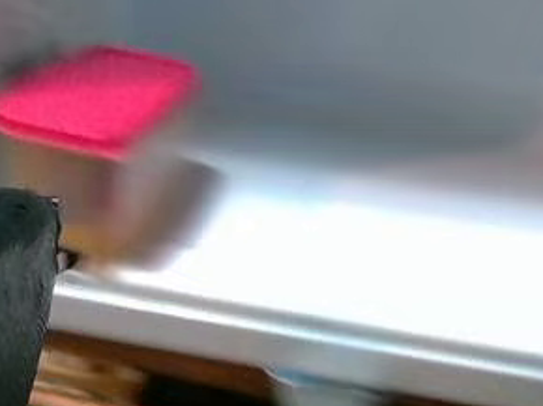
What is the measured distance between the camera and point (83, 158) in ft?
0.892

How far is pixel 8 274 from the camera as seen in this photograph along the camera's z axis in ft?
0.262

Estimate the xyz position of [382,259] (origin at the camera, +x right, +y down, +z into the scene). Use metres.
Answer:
(0.047, 0.023, 0.324)

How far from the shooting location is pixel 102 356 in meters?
0.318

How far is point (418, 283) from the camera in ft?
1.028

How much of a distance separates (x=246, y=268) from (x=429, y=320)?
75 millimetres

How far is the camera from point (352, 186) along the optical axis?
369 mm

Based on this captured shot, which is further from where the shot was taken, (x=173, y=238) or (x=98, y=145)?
(x=173, y=238)

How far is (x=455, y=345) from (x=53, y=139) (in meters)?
0.165

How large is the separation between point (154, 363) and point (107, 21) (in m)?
0.196

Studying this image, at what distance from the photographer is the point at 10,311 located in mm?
81

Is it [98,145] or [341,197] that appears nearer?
[98,145]

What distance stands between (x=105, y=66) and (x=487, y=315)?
183 millimetres

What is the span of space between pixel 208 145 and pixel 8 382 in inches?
12.22

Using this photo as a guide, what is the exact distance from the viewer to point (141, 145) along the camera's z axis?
0.286 meters

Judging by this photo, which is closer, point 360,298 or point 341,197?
point 360,298

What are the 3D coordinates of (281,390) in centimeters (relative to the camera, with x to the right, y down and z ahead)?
(0.4, 7.2, 30.3)

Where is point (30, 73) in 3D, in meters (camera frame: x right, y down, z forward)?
(-0.111, -0.060, 0.346)

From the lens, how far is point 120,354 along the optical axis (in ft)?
1.040

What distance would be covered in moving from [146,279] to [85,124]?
0.068m

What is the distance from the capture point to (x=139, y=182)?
30.1 centimetres
